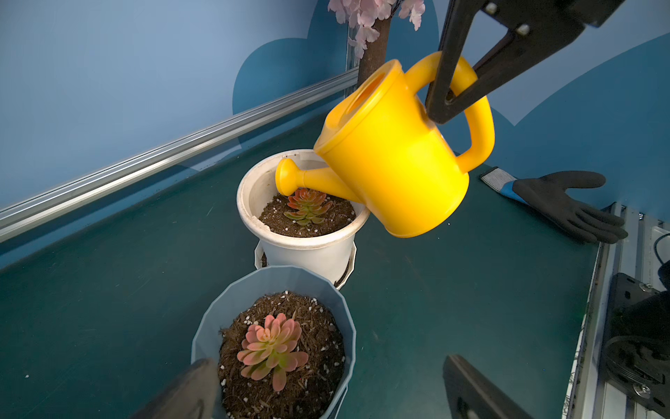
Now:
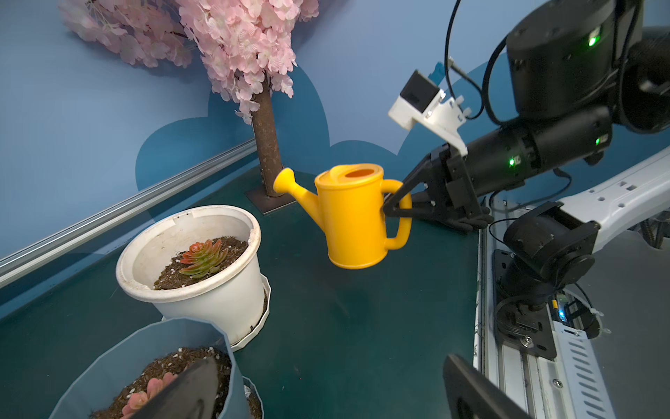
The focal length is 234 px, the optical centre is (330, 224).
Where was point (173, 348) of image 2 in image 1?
[281, 289]
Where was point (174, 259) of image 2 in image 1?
[275, 198]
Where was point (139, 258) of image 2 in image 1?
[252, 192]
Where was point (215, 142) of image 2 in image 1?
[306, 71]
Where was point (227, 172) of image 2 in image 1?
[311, 108]
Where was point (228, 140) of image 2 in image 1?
[318, 71]
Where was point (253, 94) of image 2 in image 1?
[377, 20]
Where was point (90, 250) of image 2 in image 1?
[188, 165]
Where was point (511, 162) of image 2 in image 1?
out of view
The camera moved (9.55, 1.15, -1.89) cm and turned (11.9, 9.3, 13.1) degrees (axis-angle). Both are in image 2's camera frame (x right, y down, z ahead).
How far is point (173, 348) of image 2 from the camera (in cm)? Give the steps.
Match in image 1: (281, 289)
Lens distortion: small, but non-square pixels can throw off triangulation
Estimated depth ≈ 24.9 cm
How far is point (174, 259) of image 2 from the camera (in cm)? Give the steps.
Match in image 1: (275, 198)
Lens distortion: small
With the camera's turn undone = (275, 198) rotated by (-11.9, -9.3, -13.1) degrees = (234, 265)
Shift in x = 234 − 174 = 60 px
Pixels from centre = 234 − 330 = -96 px
Depth = (focal length × move right − pixels from centre × move ahead) ÷ shift = (234 × 9.55 − (-96) × (-1.89)) ÷ 60 = (2234.7 − 181.44) ÷ 60 = 2053.26 ÷ 60 = 34.2 cm
